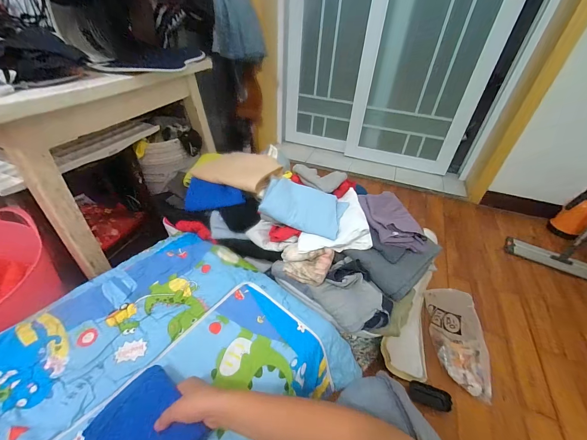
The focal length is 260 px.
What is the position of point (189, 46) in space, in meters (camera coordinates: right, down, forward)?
(-0.436, -0.730, 1.110)

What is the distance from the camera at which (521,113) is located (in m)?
1.180

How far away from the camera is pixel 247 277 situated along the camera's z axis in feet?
2.159

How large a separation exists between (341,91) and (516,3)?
84.9 cm

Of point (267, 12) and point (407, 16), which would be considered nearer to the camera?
point (407, 16)

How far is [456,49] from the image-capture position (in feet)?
4.406

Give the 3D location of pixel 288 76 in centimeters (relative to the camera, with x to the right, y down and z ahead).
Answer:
(-3.0, -92.2, 169.9)

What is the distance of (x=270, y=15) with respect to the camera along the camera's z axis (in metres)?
1.502

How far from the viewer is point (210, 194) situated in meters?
0.761

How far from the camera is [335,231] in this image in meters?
0.668

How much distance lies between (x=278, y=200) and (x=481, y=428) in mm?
813

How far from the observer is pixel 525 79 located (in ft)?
3.813

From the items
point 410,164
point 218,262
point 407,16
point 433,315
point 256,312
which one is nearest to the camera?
point 256,312

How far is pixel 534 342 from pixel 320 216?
0.889m

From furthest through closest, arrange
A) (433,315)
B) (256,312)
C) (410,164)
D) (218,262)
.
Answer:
(410,164), (433,315), (218,262), (256,312)

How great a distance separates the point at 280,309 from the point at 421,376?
22.18 inches

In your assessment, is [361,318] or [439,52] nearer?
[361,318]

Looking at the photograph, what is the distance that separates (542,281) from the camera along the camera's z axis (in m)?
1.060

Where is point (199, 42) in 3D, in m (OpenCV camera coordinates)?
(-0.410, -0.773, 1.148)

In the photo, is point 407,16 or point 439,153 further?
point 439,153

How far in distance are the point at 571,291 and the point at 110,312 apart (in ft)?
5.413

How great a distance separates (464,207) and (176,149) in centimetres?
149.0

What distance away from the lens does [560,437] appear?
69.7cm
